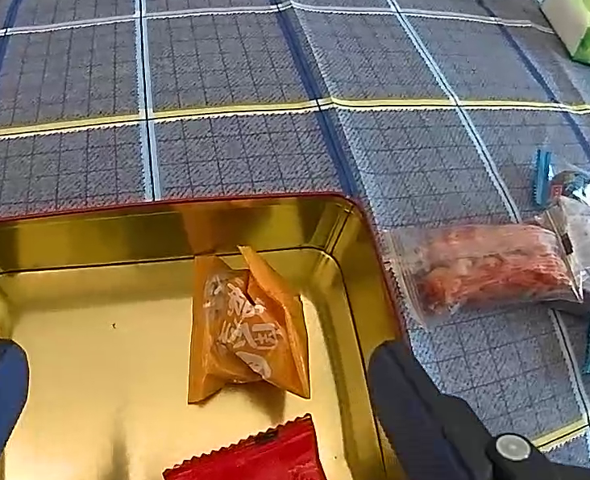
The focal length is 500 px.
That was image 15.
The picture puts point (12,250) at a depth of 0.19 m.
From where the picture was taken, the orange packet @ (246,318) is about 0.18 m away.
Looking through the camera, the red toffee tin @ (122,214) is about 0.19 m away.
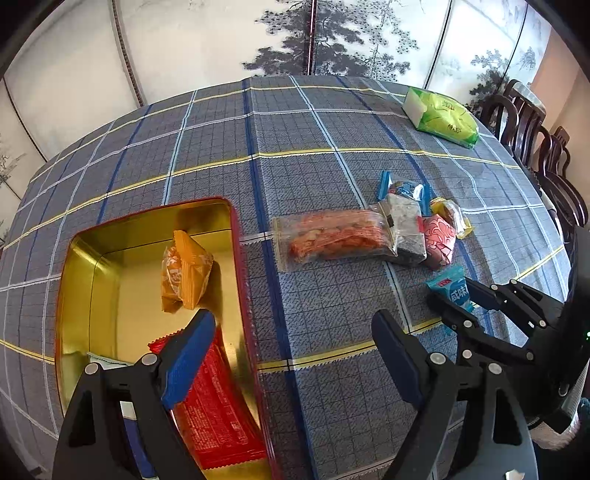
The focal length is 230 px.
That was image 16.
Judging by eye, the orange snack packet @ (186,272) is 0.14 m from the camera.
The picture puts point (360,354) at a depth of 0.16 m.
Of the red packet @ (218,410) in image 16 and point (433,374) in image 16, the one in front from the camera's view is point (433,374) in image 16.
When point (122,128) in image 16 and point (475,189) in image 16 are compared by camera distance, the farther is point (122,128) in image 16.
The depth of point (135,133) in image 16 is 0.29 m.
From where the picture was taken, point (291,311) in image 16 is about 0.17 m away.
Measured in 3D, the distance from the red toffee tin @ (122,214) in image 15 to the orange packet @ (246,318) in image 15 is 0.06 m.
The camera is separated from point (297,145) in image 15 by 0.28 m.
